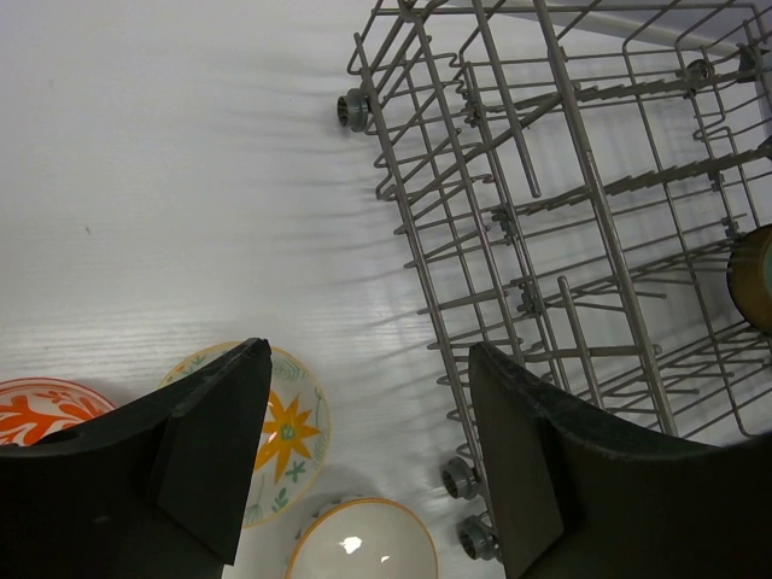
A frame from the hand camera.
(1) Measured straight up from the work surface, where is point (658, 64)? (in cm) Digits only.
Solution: 1.8
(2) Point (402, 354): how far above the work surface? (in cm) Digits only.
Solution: 0.0
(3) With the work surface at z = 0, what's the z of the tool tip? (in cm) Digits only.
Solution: 24.3
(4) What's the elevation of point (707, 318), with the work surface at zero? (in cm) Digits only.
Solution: 2.3
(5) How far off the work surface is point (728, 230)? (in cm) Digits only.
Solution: 2.3
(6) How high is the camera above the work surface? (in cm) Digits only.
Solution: 38.6
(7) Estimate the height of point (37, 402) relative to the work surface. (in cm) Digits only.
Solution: 3.0
